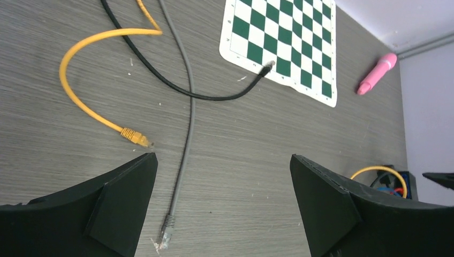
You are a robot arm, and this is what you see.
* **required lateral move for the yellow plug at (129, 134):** left
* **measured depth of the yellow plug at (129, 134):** 28.5 cm
